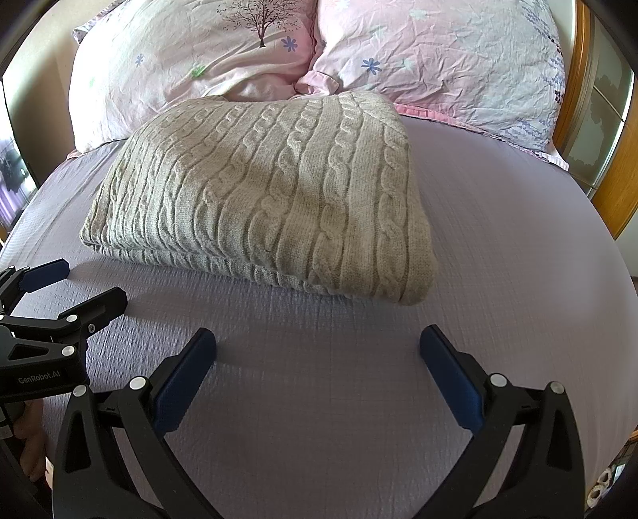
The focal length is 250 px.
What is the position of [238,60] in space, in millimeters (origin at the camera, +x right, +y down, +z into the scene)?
(-108, -272, 242)

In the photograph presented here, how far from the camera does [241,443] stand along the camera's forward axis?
0.280 ft

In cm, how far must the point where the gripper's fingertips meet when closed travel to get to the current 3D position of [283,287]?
2.9

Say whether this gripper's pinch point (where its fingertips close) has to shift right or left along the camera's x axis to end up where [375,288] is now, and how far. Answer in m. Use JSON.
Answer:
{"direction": "right", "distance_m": 0.021}

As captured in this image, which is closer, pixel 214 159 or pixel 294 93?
pixel 214 159

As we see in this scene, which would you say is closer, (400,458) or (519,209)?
(400,458)

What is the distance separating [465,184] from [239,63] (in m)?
0.32

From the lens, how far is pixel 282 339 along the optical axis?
117mm

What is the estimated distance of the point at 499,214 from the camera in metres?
0.17

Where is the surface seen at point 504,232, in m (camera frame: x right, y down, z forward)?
(0.152, -0.022, 0.158)

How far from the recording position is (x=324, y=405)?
0.321 feet

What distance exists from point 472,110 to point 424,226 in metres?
0.31

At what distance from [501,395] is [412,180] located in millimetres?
101

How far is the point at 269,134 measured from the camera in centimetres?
13.7

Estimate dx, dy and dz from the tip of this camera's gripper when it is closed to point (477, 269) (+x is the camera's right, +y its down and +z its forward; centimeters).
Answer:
(10.5, -3.0, 1.0)

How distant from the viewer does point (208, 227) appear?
9.8 centimetres

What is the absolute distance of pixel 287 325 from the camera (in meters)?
0.12

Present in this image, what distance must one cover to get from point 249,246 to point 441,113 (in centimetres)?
34.3

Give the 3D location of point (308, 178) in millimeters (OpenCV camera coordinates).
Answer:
(-4, -39, 115)

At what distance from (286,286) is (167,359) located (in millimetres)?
72

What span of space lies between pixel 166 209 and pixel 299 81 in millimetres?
292

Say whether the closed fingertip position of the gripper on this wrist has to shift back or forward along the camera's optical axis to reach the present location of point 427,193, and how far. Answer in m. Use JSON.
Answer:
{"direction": "forward", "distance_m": 0.053}

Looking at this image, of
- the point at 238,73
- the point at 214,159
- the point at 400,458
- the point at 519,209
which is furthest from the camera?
the point at 238,73

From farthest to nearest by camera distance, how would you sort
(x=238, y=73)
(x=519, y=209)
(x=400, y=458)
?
(x=238, y=73), (x=519, y=209), (x=400, y=458)

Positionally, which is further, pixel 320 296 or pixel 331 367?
pixel 320 296

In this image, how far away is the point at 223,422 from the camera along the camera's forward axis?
0.09 m

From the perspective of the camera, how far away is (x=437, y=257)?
14.6cm
